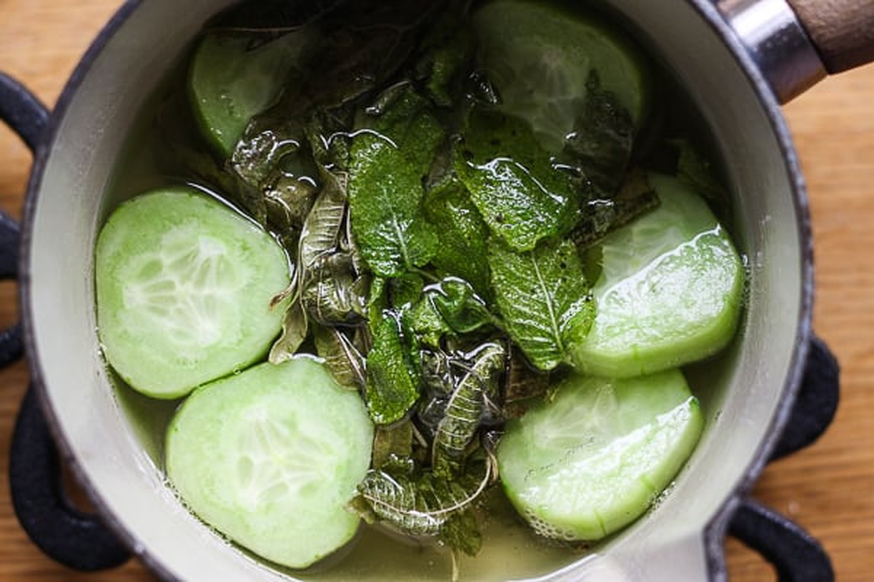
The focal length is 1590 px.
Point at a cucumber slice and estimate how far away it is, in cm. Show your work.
Location: (597, 453)
Opposite edges: (512, 502), (695, 399)
Size in pixels = √((695 - 512)² + (502 - 399)²) = 210 px
True size ≈ 4.6 cm
Distance = focal length · true size / size in pixels = 1590 · 4.6 / 210 = 34.8 cm
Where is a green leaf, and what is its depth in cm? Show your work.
Location: (394, 184)
Opposite edges: (388, 275), (404, 88)
Size in pixels = √((404 - 388)² + (275 - 88)²) = 188 px
True size ≈ 4.1 cm
Distance = focal length · true size / size in pixels = 1590 · 4.1 / 188 = 34.7 cm
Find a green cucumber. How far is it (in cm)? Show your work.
Location: (185, 290)
Opposite edges: (174, 397), (194, 189)
Size in pixels = √((194 - 174)² + (397 - 189)²) = 209 px
True size ≈ 4.6 cm
Distance = focal length · true size / size in pixels = 1590 · 4.6 / 209 = 35.0 cm
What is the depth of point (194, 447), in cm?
35.1
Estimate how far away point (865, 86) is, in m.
0.379
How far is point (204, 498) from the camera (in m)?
0.350
